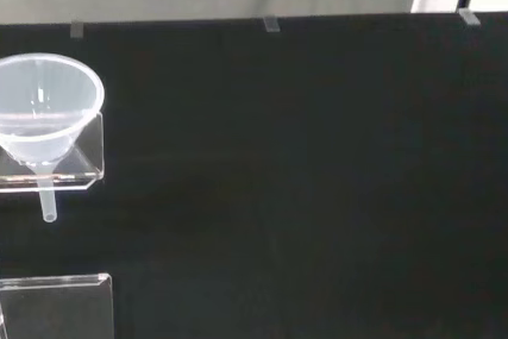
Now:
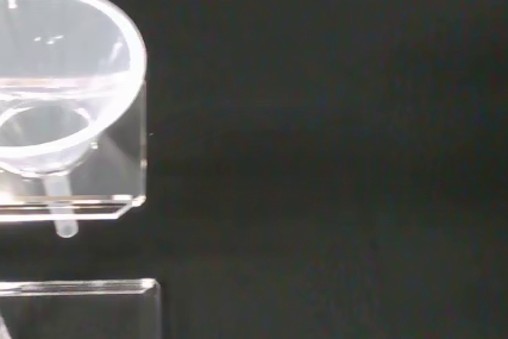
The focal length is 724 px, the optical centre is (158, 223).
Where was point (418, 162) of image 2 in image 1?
[295, 195]
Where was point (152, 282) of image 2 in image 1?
[106, 276]
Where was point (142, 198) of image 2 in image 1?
[103, 173]
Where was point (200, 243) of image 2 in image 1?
[140, 250]
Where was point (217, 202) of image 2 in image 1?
[151, 224]
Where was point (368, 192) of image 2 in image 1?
[260, 215]
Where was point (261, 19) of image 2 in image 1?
[181, 103]
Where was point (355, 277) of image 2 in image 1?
[251, 269]
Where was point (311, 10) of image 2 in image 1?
[217, 96]
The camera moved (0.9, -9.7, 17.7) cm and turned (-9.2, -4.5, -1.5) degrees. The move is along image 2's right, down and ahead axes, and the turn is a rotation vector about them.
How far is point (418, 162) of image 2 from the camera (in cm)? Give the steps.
Same point in image 1: (295, 195)
Lens distortion: small
With the camera's turn undone = (295, 195) rotated by (9.2, 4.5, 1.5) degrees = (361, 80)
Disparity in y = 80 - 162 = -82 px
Pixels from centre = 80 - 223 = -143 px
Depth = (focal length · move down - pixels from centre · move ahead) / disparity = (724 · (-9.7) - (-143) · 17.7) / (-82) = (-7022.8 - (-2531.1)) / (-82) = -4491.7 / (-82) = 54.8 cm
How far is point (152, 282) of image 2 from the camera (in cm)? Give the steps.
Same point in image 1: (106, 276)
Lens distortion: small
With the camera's turn undone = (106, 276) rotated by (9.2, 4.5, 1.5) degrees = (163, 159)
Disparity in y = 159 - 282 = -123 px
Pixels from centre = 159 - 223 = -64 px
Depth = (focal length · move down - pixels from centre · move ahead) / disparity = (724 · (-9.7) - (-64) · 17.7) / (-123) = (-7022.8 - (-1132.8)) / (-123) = -5890 / (-123) = 47.9 cm
